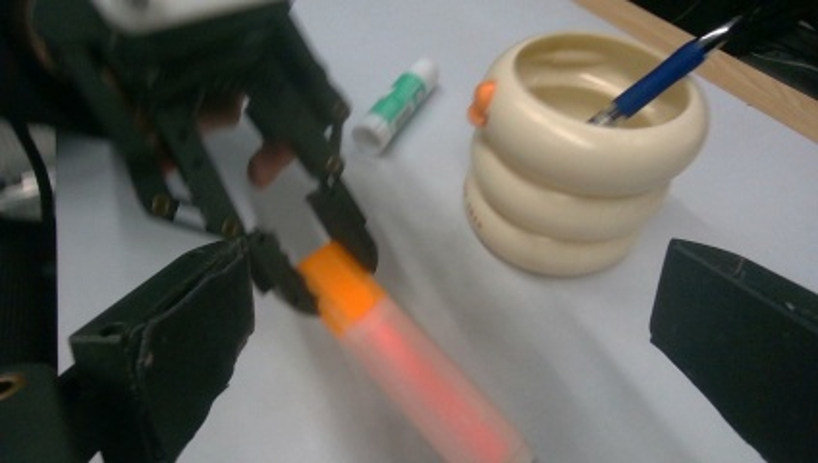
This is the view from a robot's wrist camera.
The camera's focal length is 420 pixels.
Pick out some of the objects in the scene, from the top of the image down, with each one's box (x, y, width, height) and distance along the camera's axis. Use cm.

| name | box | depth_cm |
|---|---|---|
| blue pen | [588, 15, 153, 110] | 17.7 |
| cream ceramic cup | [465, 33, 243, 243] | 19.0 |
| green glue stick | [351, 58, 87, 96] | 28.6 |

